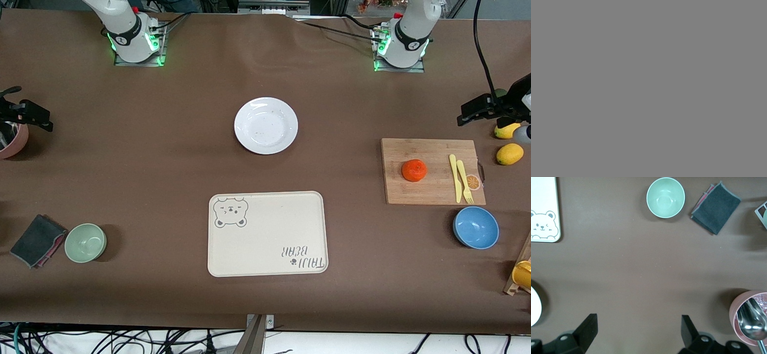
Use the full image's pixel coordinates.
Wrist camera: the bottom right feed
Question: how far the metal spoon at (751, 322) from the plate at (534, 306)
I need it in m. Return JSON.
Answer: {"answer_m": 0.825}

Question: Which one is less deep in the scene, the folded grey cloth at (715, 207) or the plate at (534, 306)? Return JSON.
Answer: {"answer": "folded grey cloth"}

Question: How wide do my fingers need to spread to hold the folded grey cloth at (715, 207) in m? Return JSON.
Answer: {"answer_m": 0.120}

